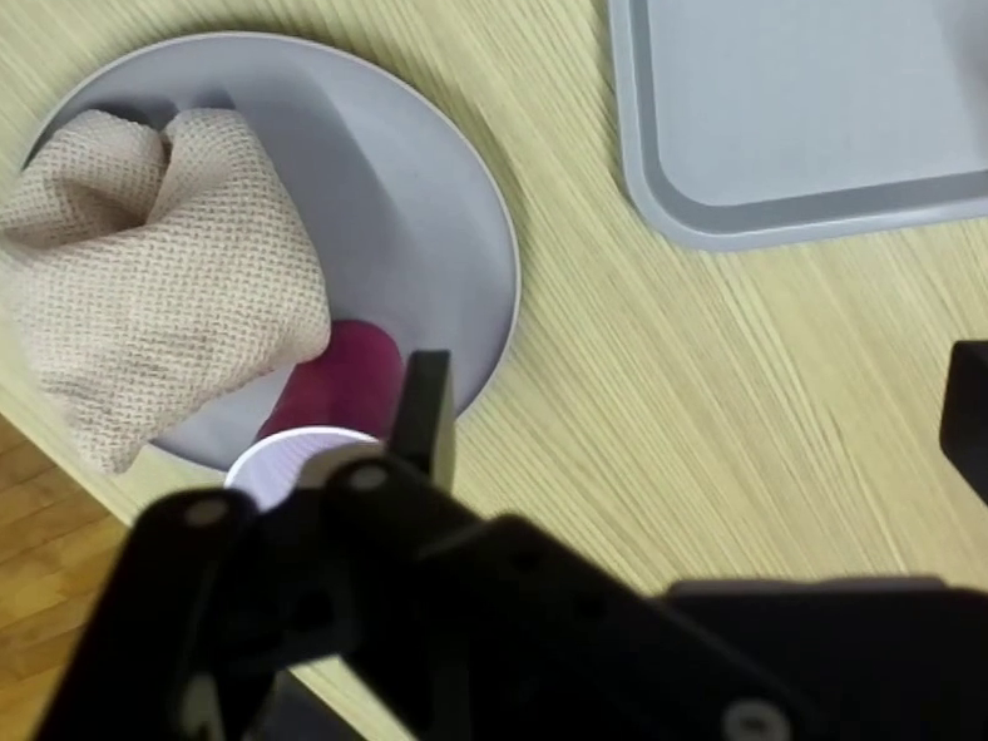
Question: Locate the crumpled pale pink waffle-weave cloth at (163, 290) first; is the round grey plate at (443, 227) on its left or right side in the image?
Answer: right

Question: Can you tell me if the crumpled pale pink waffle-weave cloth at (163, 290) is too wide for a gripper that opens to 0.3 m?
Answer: no

